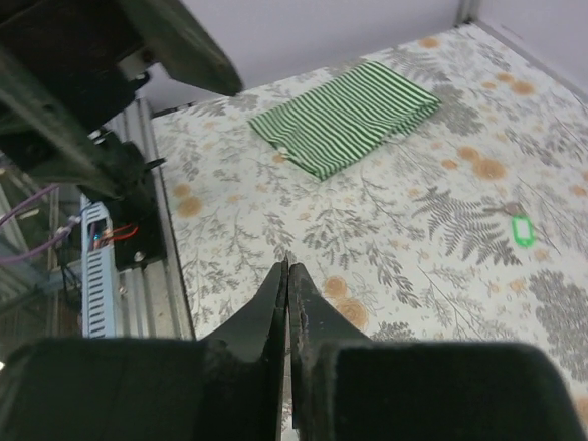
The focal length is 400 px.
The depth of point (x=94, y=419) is 30 mm.
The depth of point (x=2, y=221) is 599 mm.
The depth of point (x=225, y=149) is 670 mm.
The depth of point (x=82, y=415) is 31 mm.
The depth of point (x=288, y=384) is 77 mm.
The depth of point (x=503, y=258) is 493 mm.
